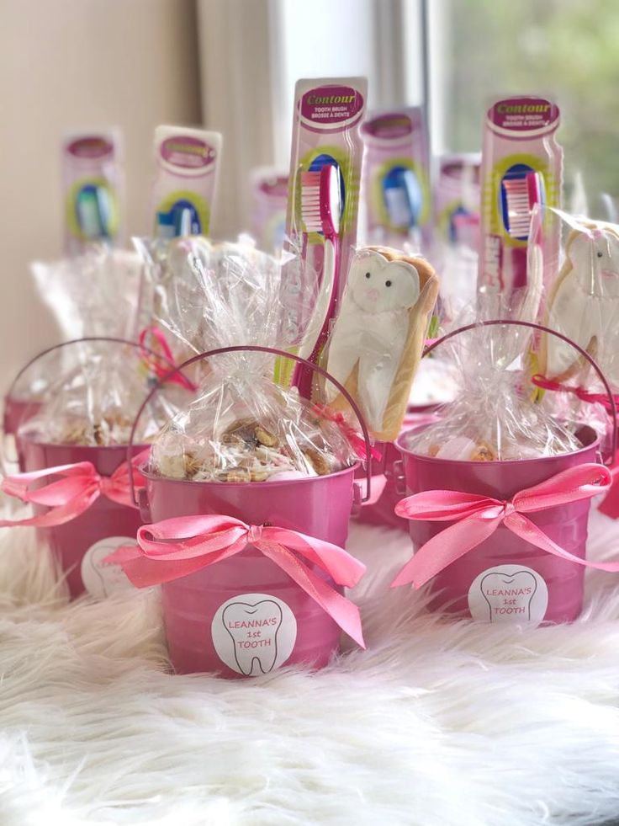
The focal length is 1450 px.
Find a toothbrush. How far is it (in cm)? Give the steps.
Location: (329, 287)
Opposite edges: (309, 397), (327, 164)
Apparent size = sqrt((327 - 309)**2 + (397 - 164)**2) = 234 px
Actual size ~ 12.9 cm
Distance from the camera = focal length * actual size / apparent size = 1450 * 12.9 / 234 = 79.9 cm
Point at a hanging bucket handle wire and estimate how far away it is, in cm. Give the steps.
Location: (273, 353)
Opposite edges: (150, 390), (361, 412)
Apparent size = sqrt((361 - 150)**2 + (412 - 390)**2) = 212 px
Actual size ~ 10.9 cm
Distance from the camera = focal length * actual size / apparent size = 1450 * 10.9 / 212 = 74.6 cm
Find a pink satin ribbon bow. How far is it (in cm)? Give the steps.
Location: (228, 540)
Opposite edges: (117, 548), (359, 578)
Apparent size = sqrt((359 - 117)**2 + (578 - 548)**2) = 244 px
Actual size ~ 12.4 cm
Distance from the camera = focal length * actual size / apparent size = 1450 * 12.4 / 244 = 73.7 cm
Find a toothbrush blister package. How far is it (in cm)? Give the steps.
Location: (320, 206)
Opposite edges: (305, 396), (333, 80)
Apparent size = sqrt((333 - 305)**2 + (396 - 80)**2) = 317 px
Actual size ~ 17.8 cm
Distance from the camera = focal length * actual size / apparent size = 1450 * 17.8 / 317 = 81.4 cm
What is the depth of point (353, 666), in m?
0.766
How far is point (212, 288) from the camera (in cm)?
78.8
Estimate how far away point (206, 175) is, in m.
0.974
